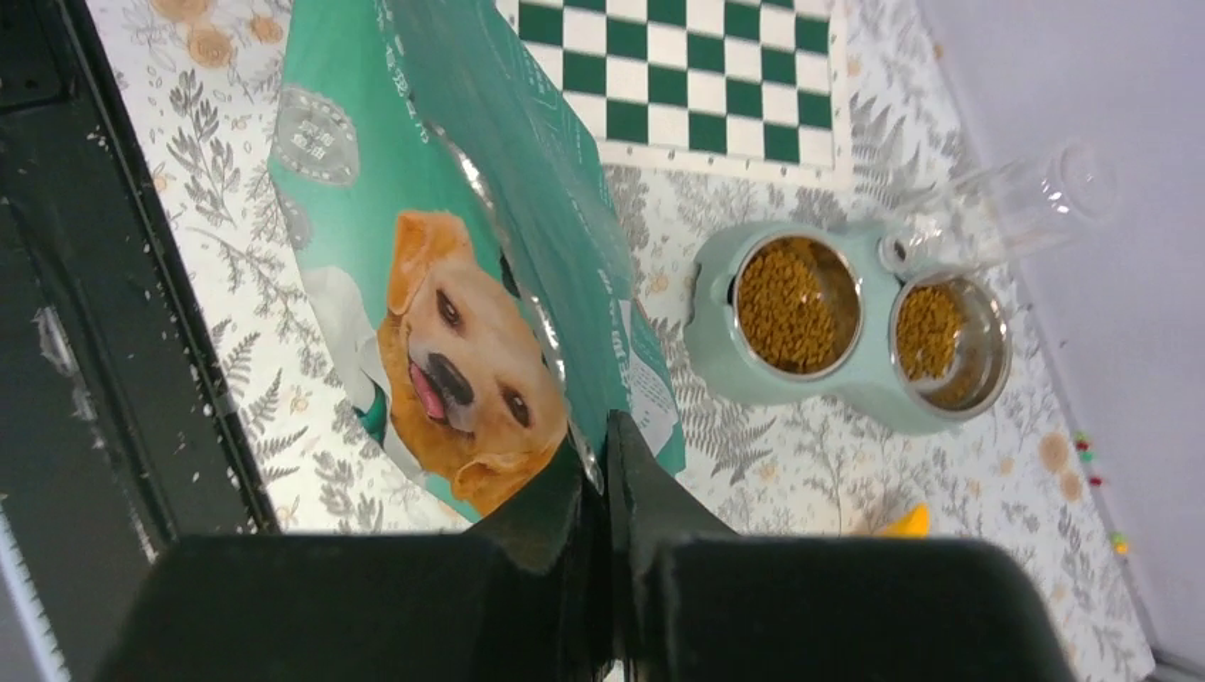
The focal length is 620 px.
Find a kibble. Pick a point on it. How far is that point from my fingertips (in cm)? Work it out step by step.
Where the fingertips would meet: at (605, 423), depth ≈ 14.9 cm
Kibble: at (789, 326), depth ≈ 51.0 cm
Ahead = object depth − fingertip depth = 51.0 − 14.9 = 36.1 cm
Right of the fingertips ≈ 15.1 cm
Down from the fingertips ≈ -3.7 cm
Distance = √(ahead² + right² + down²) = √(36.1² + 15.1² + (-3.7)²) = 39.3 cm
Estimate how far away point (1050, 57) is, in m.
0.553
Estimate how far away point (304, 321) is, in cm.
42.7
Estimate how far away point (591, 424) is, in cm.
12.8
